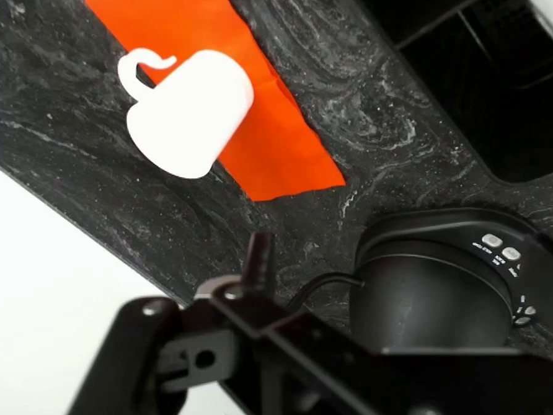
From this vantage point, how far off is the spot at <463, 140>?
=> about 8.2 inches
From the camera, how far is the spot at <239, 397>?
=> about 4.4 inches
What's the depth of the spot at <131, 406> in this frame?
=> about 3.2 inches
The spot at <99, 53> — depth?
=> about 17.3 inches
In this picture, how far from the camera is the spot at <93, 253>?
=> about 19.9 inches
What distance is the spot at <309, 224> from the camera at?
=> about 19.6 inches
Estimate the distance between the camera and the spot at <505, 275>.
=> about 15.0 inches
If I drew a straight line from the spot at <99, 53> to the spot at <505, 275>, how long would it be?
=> about 16.5 inches
